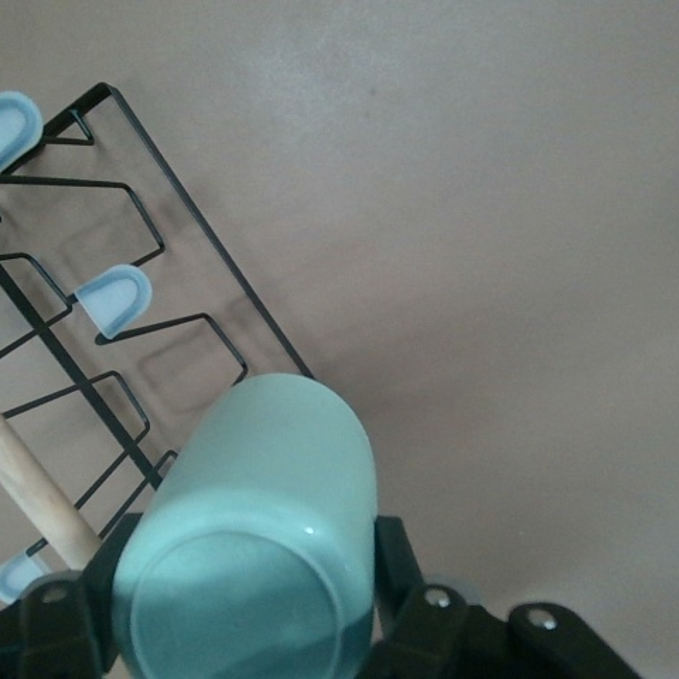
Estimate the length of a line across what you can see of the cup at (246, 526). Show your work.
Real size ~ 5.6 cm
Endpoints: (137, 526), (372, 526)
Size in pixels = 372 - 137 = 235 px
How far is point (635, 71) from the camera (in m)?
0.291
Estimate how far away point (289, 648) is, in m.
0.115
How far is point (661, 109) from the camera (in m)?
0.294
